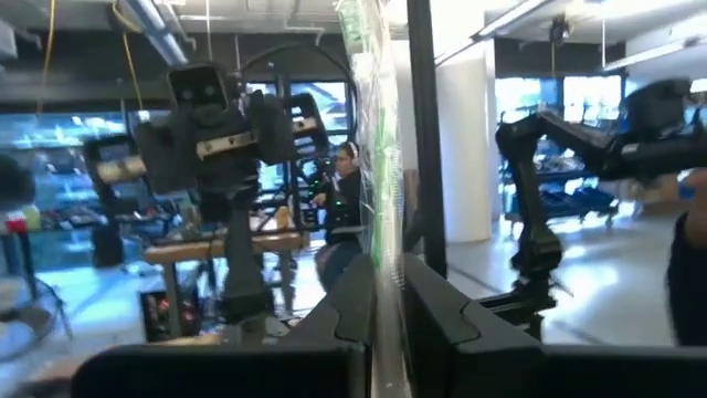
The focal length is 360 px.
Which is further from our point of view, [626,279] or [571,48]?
[571,48]

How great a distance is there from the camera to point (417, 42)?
0.646m

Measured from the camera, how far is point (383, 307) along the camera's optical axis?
92 millimetres

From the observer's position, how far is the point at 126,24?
11.568ft

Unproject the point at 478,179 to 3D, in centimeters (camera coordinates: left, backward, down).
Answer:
(-146.8, -426.9, -27.3)

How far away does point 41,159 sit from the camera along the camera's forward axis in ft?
11.289

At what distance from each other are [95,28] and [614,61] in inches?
246.70

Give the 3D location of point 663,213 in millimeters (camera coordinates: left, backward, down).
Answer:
(-4140, -4765, 153)

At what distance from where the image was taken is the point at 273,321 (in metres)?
0.631

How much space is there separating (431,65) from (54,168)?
4177 mm

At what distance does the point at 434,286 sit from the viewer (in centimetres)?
8.2

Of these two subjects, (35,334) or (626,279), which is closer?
(35,334)

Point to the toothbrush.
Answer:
(378, 166)

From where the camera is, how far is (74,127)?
350.9cm

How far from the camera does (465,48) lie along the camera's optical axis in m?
4.051

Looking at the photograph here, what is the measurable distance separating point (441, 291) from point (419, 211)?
1.981 ft

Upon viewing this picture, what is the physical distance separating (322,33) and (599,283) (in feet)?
13.364

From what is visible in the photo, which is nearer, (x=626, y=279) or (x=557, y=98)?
(x=626, y=279)
